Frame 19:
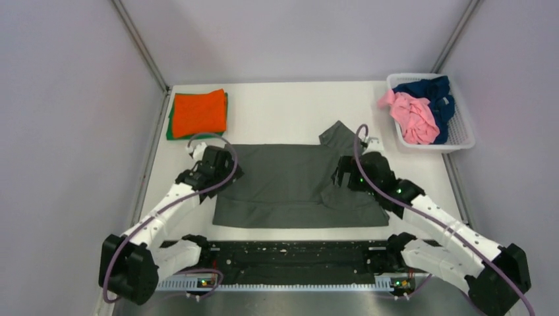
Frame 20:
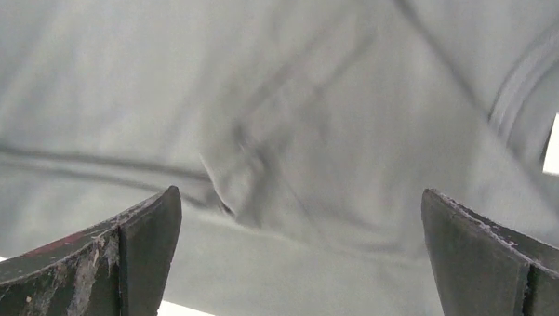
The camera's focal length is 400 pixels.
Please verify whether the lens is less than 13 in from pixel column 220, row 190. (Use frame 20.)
Yes.
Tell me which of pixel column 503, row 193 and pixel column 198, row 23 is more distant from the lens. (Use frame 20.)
Probably pixel column 198, row 23.
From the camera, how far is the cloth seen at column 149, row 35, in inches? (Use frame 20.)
The depth is 10.5 in.
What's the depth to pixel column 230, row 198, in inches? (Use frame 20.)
Approximately 10.3 in.
